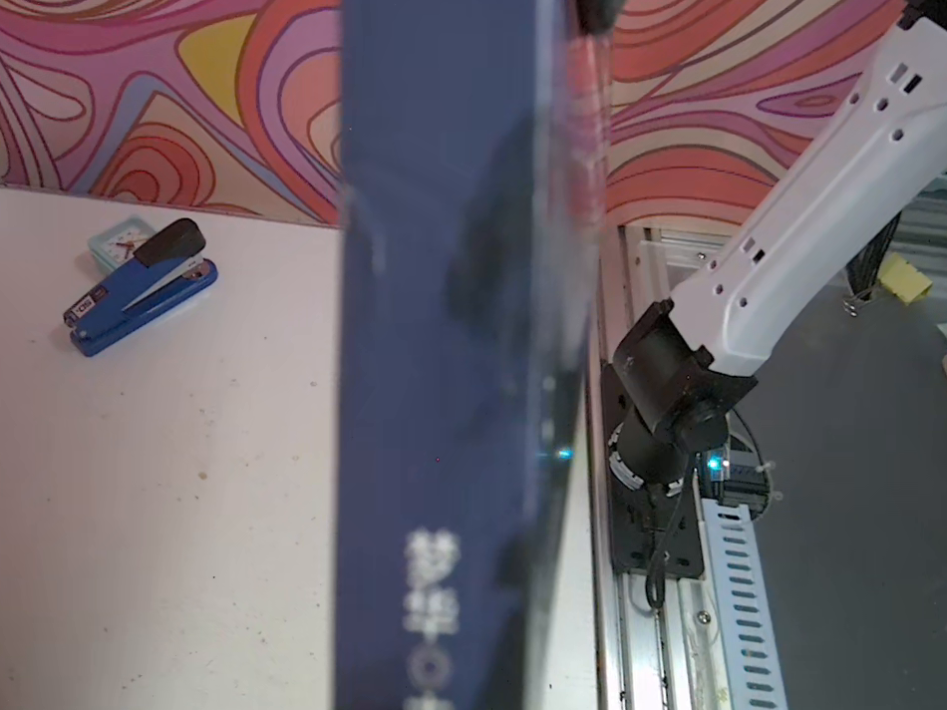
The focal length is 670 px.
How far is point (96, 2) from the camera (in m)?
0.645
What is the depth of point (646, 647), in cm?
48.7
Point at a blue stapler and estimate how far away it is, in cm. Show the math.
Location: (164, 274)
Edge pixels: (69, 331), (204, 245)
Apparent span = √((204 − 69)² + (331 − 245)²) = 160 px
Actual span ≈ 14.3 cm
Distance = focal length × actual span / apparent span = 670 × 14.3 / 160 = 59.9 cm
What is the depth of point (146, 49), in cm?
67.3
